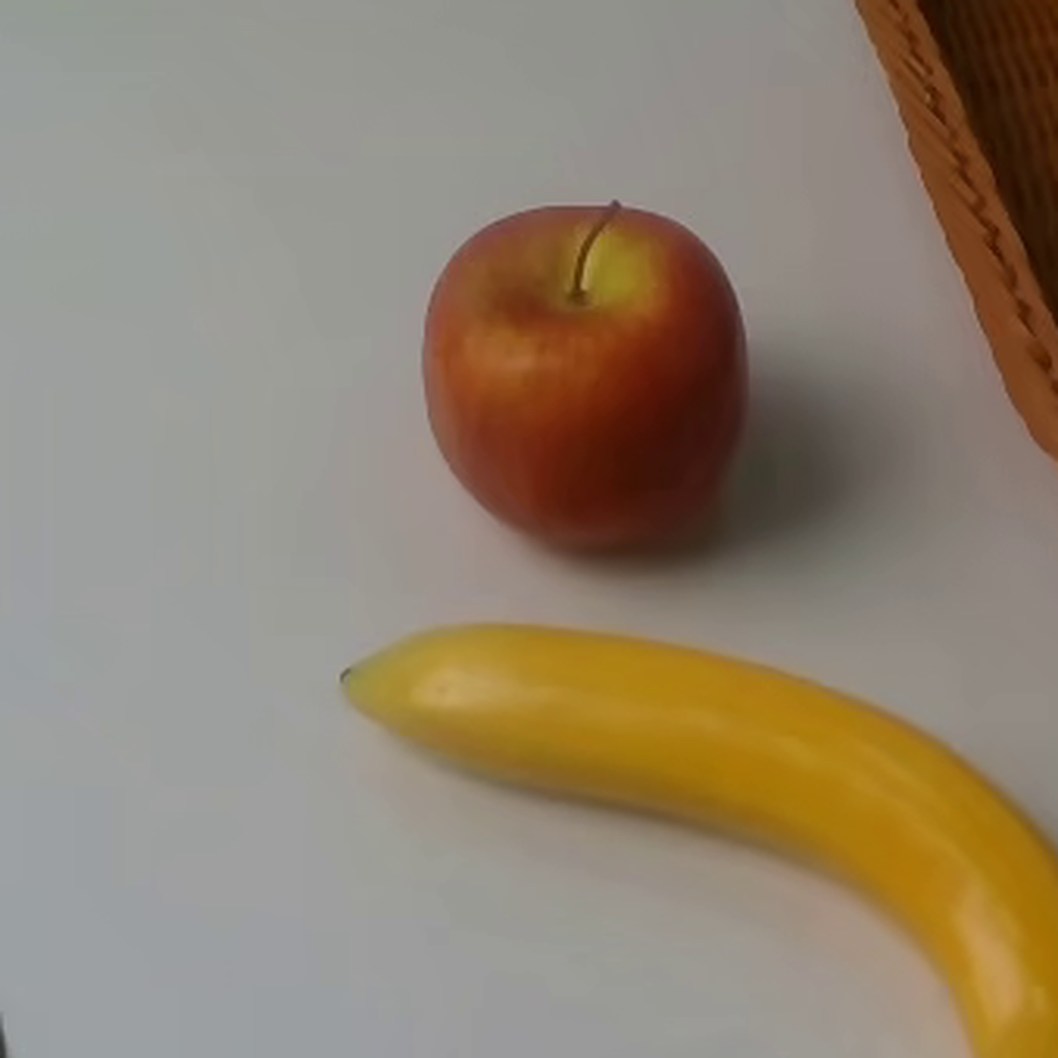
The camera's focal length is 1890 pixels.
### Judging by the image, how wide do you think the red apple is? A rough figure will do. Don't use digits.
seventy-seven millimetres

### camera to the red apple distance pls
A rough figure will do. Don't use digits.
four hundred thirty millimetres

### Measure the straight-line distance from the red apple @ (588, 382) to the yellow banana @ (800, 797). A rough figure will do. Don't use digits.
one hundred four millimetres

